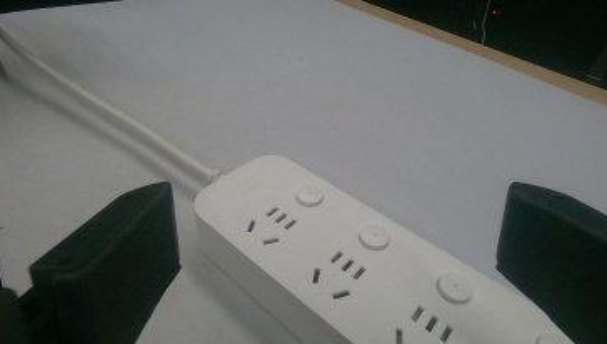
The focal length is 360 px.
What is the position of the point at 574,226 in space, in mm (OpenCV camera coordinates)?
(54, 11, 72)

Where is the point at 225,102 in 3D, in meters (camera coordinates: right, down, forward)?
(-0.071, -0.063, 0.330)

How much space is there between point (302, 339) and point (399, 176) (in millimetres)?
145

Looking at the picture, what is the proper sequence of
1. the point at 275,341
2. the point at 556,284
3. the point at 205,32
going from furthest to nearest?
the point at 205,32
the point at 275,341
the point at 556,284

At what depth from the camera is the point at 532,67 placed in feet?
1.634

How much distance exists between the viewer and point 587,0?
1.604m

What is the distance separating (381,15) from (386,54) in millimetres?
216

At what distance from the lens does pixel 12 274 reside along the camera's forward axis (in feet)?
0.595

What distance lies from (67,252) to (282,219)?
0.418 feet

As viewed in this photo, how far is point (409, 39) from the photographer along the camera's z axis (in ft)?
1.625

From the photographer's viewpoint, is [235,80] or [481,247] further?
[235,80]

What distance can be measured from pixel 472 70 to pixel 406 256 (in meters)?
0.335

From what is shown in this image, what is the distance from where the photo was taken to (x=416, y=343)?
0.138 metres

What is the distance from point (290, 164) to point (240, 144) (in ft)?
0.260

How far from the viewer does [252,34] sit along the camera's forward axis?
46.9cm

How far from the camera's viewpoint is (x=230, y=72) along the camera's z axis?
14.93 inches

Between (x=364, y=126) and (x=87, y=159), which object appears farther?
(x=364, y=126)

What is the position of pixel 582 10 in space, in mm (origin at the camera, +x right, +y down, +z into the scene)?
(1242, -716, 1630)

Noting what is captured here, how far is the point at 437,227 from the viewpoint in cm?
23.1

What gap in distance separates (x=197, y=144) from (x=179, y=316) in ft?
0.464

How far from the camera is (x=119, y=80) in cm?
34.8

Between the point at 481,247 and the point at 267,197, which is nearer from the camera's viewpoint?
the point at 267,197

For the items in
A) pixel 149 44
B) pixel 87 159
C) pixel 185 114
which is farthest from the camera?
pixel 149 44
